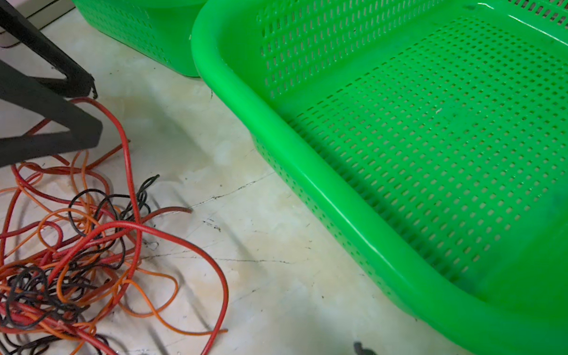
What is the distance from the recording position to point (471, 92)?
31.3 centimetres

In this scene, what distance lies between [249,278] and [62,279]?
123 millimetres

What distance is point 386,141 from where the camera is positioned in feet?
0.92

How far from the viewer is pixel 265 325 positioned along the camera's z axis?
0.641 feet

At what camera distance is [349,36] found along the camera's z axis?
1.016 feet

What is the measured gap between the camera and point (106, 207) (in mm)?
234

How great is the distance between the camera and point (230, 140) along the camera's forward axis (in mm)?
279

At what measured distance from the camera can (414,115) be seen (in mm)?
296

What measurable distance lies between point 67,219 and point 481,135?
1.114 feet

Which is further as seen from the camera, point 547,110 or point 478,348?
point 547,110

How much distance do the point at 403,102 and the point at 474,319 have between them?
224 millimetres

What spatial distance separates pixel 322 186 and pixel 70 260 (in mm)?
173

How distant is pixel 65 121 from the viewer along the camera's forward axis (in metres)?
0.16

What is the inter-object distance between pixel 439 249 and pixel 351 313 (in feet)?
0.25

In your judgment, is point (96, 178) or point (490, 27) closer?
point (96, 178)

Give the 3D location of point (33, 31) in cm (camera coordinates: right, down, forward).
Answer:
(-15.0, -8.1, 17.9)

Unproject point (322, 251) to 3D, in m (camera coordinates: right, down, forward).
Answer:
(0.026, 0.050, 0.225)

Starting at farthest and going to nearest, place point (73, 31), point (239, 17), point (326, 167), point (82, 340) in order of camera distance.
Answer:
point (73, 31), point (239, 17), point (82, 340), point (326, 167)

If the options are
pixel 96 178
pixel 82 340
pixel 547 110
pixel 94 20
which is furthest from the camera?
pixel 94 20

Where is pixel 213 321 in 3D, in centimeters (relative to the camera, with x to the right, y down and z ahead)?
(-4.6, 8.7, 19.4)

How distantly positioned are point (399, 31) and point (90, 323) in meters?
0.37

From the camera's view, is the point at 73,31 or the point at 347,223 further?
the point at 73,31

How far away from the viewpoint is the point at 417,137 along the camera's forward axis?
0.28 meters
